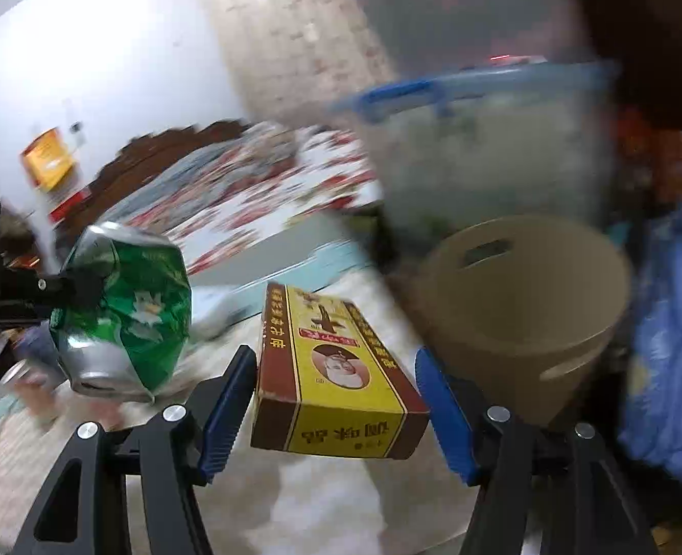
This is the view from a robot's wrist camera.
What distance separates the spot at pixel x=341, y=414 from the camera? 9.7 cm.
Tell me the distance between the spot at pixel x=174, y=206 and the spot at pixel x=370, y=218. 118.4 cm.
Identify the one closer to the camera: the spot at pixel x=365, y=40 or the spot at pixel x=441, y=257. The spot at pixel x=441, y=257.
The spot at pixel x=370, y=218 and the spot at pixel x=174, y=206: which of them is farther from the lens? The spot at pixel x=174, y=206.
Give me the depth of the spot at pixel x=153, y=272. 14.9 cm.
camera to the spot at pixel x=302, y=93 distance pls 157.9 cm.
